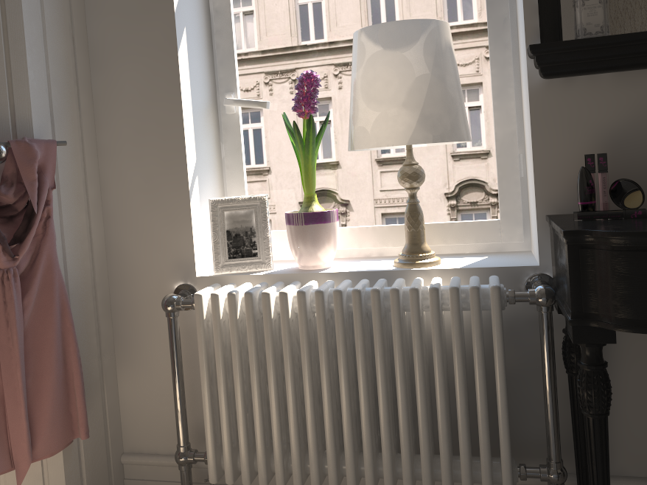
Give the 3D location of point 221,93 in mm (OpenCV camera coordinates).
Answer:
(-331, -483, 2069)

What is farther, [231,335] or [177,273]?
[177,273]

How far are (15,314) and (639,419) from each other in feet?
5.12

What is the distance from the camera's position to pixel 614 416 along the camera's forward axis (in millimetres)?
1687

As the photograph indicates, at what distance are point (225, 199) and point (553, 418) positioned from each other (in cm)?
105

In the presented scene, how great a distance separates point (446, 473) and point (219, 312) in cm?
69

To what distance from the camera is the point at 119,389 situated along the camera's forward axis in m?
2.01

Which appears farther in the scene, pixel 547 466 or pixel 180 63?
pixel 180 63

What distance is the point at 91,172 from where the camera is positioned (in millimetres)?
1898

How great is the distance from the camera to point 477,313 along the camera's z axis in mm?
1568

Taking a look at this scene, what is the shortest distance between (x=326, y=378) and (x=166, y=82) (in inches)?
37.3

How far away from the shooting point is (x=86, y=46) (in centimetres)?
188

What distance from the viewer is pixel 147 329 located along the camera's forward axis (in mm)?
1966

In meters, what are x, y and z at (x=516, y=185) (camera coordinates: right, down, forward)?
(0.56, -0.17, 1.90)

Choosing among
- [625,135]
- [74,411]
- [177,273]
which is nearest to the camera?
[625,135]

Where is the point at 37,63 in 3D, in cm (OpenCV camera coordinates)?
(-76, -47, 167)

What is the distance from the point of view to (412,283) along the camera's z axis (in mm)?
1661

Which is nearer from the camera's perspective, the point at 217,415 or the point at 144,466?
the point at 217,415

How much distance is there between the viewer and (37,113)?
167 cm

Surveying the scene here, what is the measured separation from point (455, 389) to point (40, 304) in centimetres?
107

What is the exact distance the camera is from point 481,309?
1611mm

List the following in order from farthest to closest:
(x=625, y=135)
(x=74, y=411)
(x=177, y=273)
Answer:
(x=177, y=273)
(x=74, y=411)
(x=625, y=135)

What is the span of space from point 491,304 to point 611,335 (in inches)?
11.6
